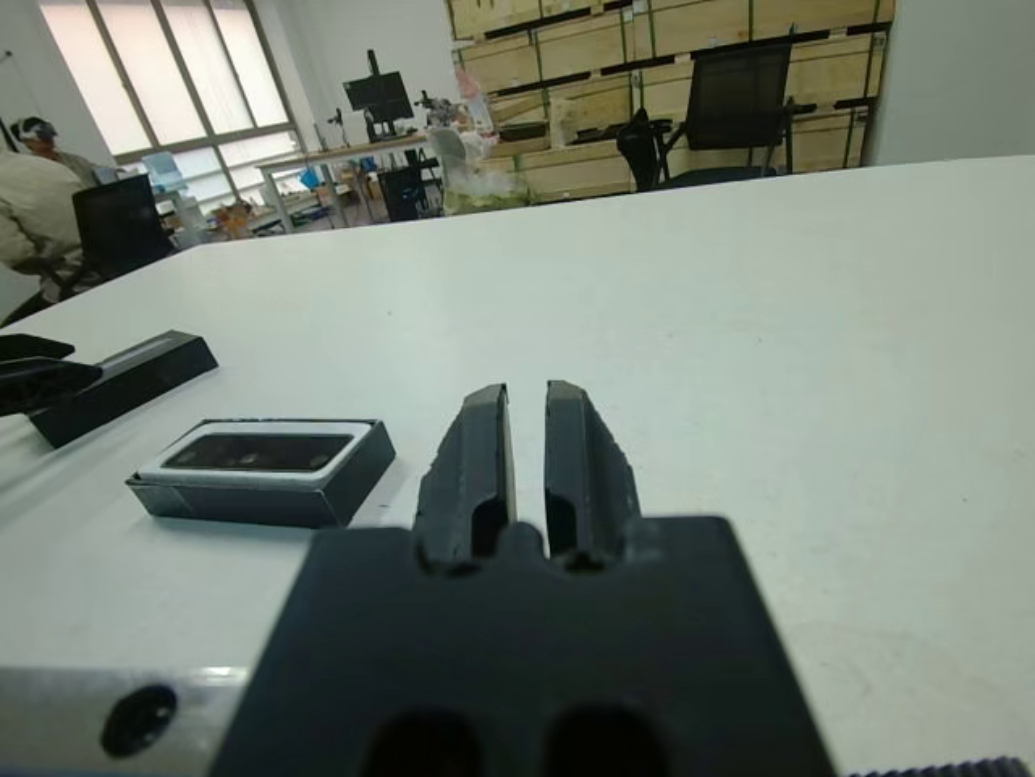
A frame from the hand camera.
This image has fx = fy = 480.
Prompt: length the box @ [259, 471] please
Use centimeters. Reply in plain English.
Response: Looks like 11.2cm.

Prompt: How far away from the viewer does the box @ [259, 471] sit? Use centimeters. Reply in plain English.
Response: I'd estimate 19.7cm.

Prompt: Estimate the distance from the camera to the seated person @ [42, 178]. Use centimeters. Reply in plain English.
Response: The depth is 183.8cm.

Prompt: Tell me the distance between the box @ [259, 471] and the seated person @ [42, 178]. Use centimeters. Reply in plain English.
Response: Close to 265.9cm.

